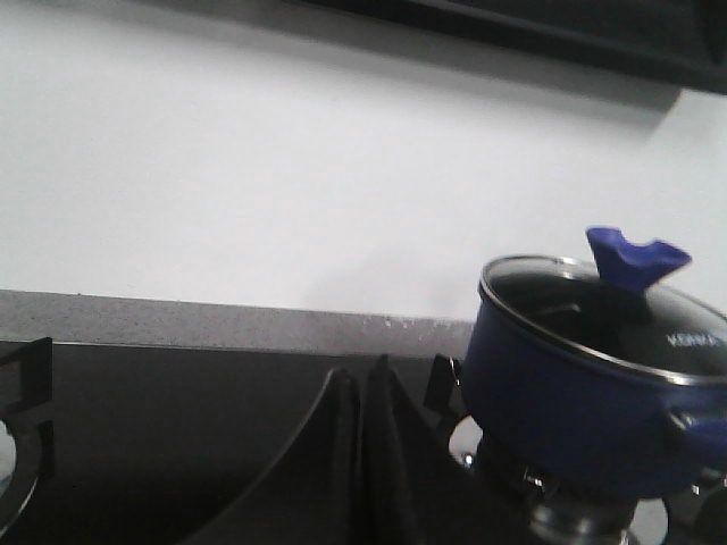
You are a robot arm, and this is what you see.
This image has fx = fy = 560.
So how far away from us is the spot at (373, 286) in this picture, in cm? roughly 61.1 centimeters
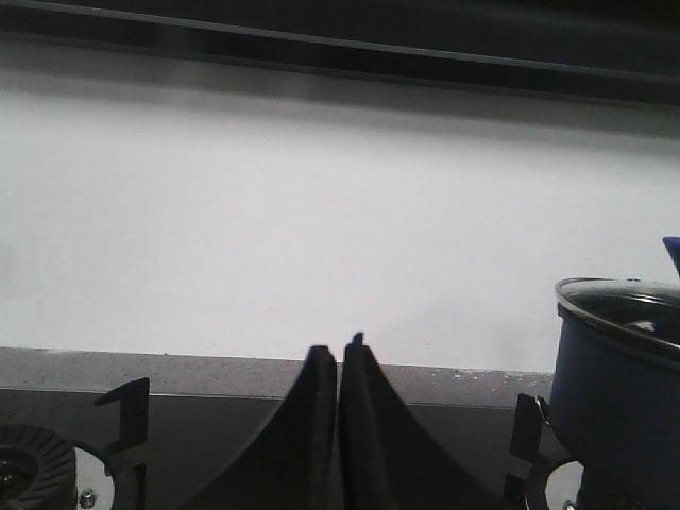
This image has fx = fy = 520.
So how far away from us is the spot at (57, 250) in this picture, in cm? roughly 53.1 centimeters
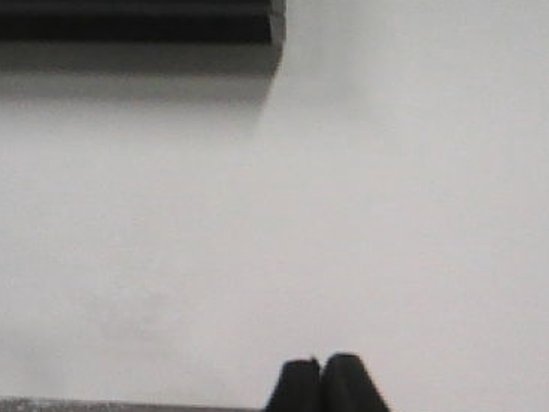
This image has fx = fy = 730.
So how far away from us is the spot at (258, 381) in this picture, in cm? roughly 59.5 centimeters
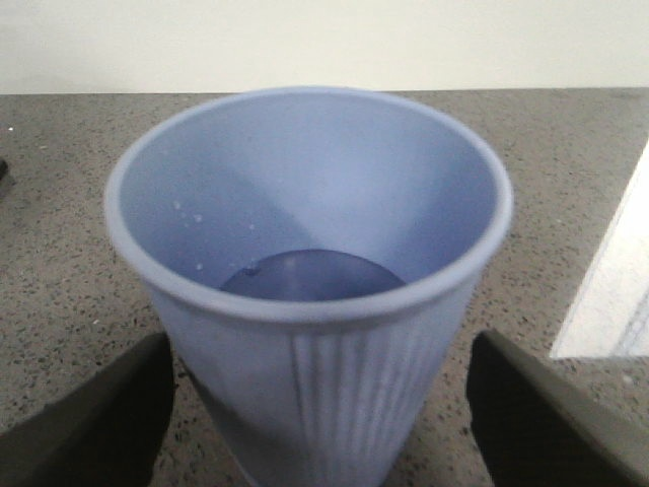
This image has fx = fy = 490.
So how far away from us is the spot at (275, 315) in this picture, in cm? roughly 7.2 centimeters
